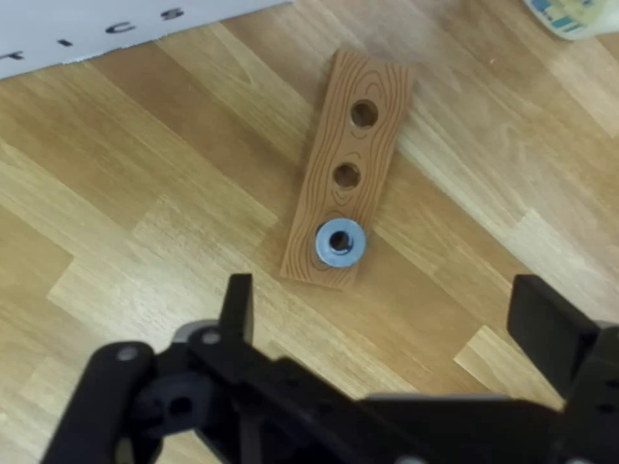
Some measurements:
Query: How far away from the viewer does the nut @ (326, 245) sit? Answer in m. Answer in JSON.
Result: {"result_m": 0.242}
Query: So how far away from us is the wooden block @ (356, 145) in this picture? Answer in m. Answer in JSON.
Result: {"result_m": 0.235}
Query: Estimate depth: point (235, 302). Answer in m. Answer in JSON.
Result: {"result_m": 0.134}
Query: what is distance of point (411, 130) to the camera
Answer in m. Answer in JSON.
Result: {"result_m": 0.242}
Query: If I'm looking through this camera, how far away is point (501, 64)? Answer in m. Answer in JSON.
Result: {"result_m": 0.242}
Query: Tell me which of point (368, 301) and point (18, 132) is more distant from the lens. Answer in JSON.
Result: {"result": "point (368, 301)"}
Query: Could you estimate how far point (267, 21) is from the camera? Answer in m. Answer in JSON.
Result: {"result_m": 0.223}
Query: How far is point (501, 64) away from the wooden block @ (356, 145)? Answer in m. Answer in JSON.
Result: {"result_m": 0.084}
